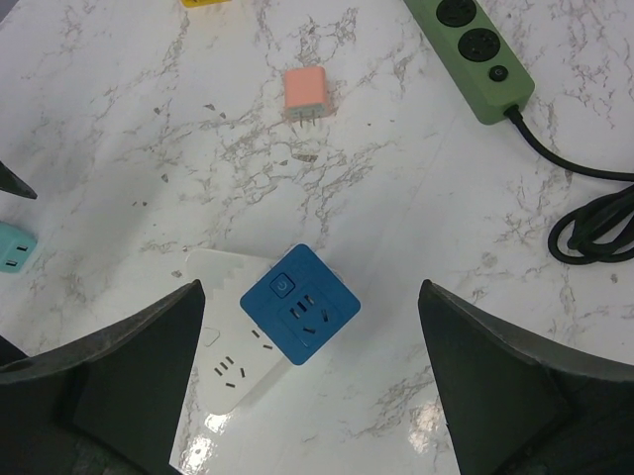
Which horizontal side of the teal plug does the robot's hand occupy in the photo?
right
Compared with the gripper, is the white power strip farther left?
Yes
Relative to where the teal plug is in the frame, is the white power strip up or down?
down
